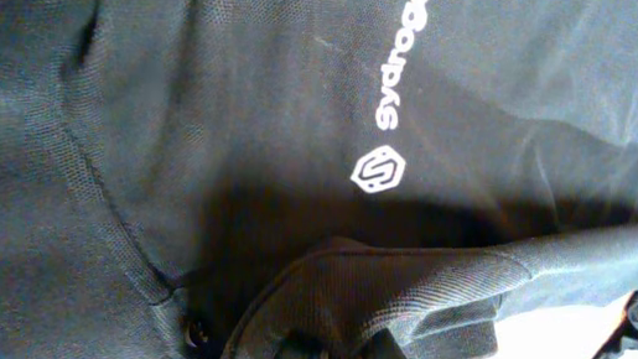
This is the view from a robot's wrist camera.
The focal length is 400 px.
**From the viewpoint of this shot, is the white logo near 379,172 under 8.2 cm away? Return a boolean.**
false

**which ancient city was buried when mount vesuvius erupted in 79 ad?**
pompeii was buried, along with nearby towns like herculaneum.

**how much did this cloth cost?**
can't tell from the photo

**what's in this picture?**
it's a close-up of dark, wrinkled fabric with stitched seams and some white printing on it, with a bright patch in the lower right corner.

